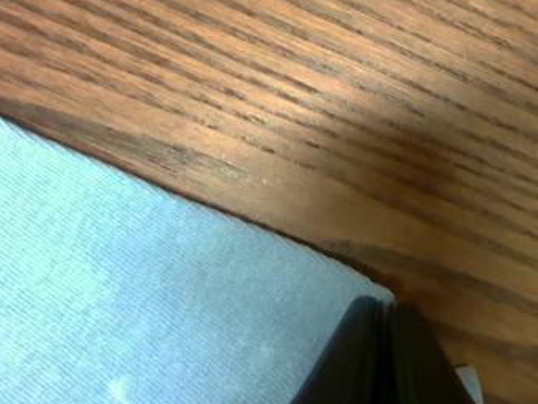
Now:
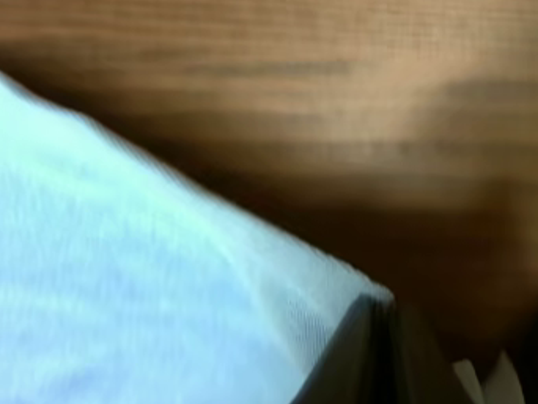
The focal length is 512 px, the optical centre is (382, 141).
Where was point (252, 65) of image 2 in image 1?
[29, 109]
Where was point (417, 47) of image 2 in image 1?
[306, 170]
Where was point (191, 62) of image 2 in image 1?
out of view
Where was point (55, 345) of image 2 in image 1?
out of view
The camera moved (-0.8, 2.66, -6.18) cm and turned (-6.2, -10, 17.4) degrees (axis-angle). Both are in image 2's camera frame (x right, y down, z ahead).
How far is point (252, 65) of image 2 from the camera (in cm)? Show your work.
Match in image 1: (29, 109)
Lens distortion: small
With the camera's turn undone = (29, 109) rotated by (6.2, 10, -17.4) degrees = (144, 144)
Shift in x = 144 − 252 = -108 px
Pixels from centre = 144 − 382 = -238 px
Depth = (focal length × move right − pixels from centre × move ahead) ÷ shift = (512 × (-0.8) − (-238) × (-6.18)) ÷ (-108) = (-409.6 − 1470.84) ÷ (-108) = -1880.44 ÷ (-108) = 17.4 cm
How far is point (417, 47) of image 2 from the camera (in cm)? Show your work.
Match in image 1: (306, 170)
Lens distortion: small
With the camera's turn undone = (306, 170) rotated by (6.2, 10, -17.4) degrees = (398, 123)
Shift in y = 123 − 47 = 76 px
Pixels from centre = 123 − 141 = -18 px
Depth = (focal length × move down − pixels from centre × move ahead) ÷ shift = (512 × 2.66 − (-18) × (-6.18)) ÷ 76 = (1361.92 − 111.24) ÷ 76 = 1250.68 ÷ 76 = 16.5 cm
